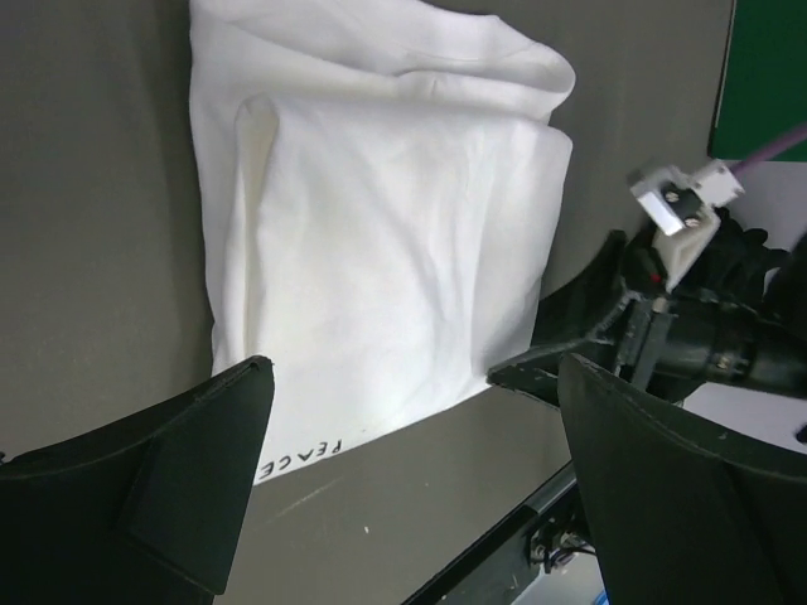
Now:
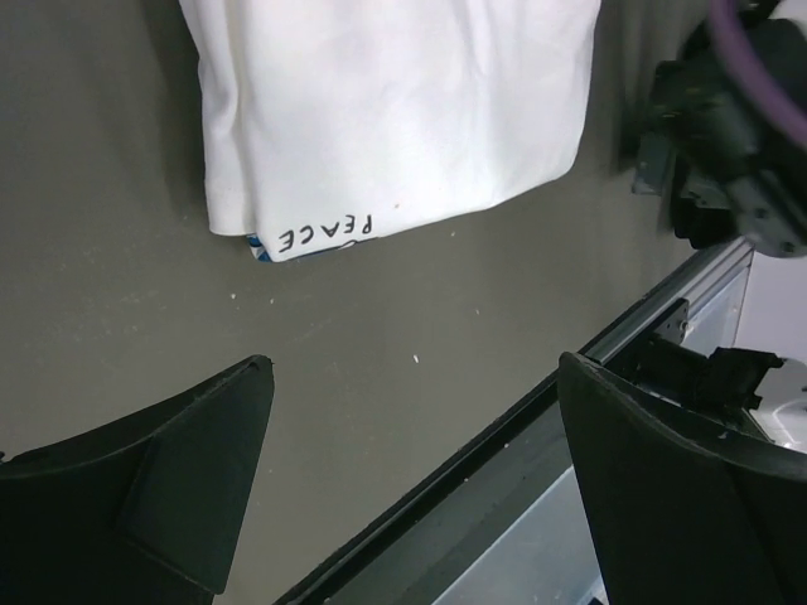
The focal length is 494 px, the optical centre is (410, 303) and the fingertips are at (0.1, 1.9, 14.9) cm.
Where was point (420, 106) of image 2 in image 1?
[391, 358]
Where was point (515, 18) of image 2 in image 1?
[477, 276]
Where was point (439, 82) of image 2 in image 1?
[408, 340]
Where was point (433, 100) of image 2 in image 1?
[402, 352]
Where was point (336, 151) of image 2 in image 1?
[318, 399]
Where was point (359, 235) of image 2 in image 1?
[329, 454]
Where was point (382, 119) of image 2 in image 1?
[359, 371]
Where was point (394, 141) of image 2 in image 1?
[366, 385]
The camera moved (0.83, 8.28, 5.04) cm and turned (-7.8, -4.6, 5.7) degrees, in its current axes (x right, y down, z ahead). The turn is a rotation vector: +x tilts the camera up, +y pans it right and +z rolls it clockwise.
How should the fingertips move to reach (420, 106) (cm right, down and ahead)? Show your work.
In image 1: (391, 358)
Lens distortion: small
Corrected for the turn = (391, 358) rotated by (7.8, 4.6, -5.7) degrees = (433, 290)
Parallax in y = 290 - 106 = 184 px
Pixels from centre = 290 - 303 = -13 px
Depth = (focal length * move down - pixels from centre * move ahead) / parallax = (494 * 8.28 - (-13) * 5.04) / 184 = (4090.32 - (-65.52)) / 184 = 4155.84 / 184 = 22.6 cm
Right of the camera = (x - centre x) * depth / focal length = (420 - 410) * 22.6 / 494 = 0.5 cm
Down from the camera = (y - centre y) * depth / focal length = (106 - 303) * 22.6 / 494 = -9.0 cm
Offset = (right, down, depth) - fingertips = (0.5, -9.0, 22.6) - (0.1, 1.9, 14.9) = (0.4, -10.9, 7.7) cm
If I closed now, would that point be between the fingertips? no
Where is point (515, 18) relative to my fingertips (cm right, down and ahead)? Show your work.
In image 1: (477, 276)
Lens distortion: small
Corrected for the turn = (477, 276) rotated by (7.8, 4.6, -5.7) degrees = (513, 198)
Parallax in y = 198 - 18 = 180 px
Pixels from centre = 198 - 303 = -105 px
Depth = (focal length * move down - pixels from centre * move ahead) / parallax = (494 * 8.28 - (-105) * 5.04) / 180 = (4090.32 - (-529.2)) / 180 = 4619.52 / 180 = 25.7 cm
Right of the camera: about 5.5 cm
Down from the camera: about -15.0 cm
Offset = (right, down, depth) - fingertips = (5.5, -15.0, 25.7) - (0.1, 1.9, 14.9) = (5.4, -16.9, 10.8) cm
If I closed now, would that point be between the fingertips? no
